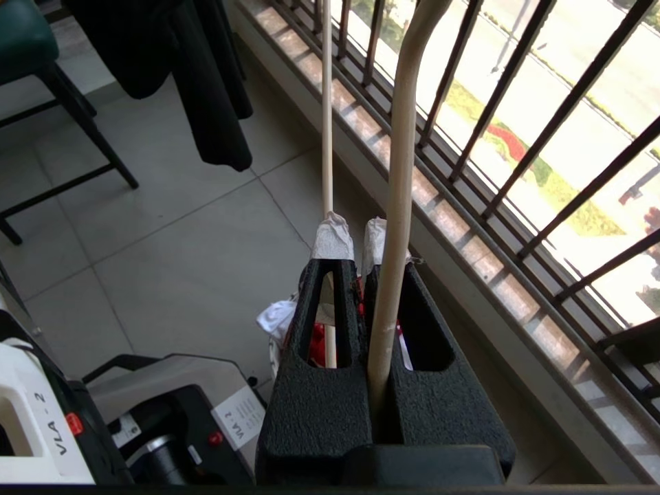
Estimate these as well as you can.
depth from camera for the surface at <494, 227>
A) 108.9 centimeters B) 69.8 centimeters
A) 108.9 centimeters

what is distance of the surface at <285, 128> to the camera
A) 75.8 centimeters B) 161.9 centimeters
B) 161.9 centimeters

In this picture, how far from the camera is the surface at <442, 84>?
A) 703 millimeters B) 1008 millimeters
B) 1008 millimeters

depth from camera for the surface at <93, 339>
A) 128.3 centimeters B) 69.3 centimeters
A) 128.3 centimeters

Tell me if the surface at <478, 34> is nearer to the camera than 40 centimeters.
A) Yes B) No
B) No

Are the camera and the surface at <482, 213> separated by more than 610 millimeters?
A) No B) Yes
B) Yes

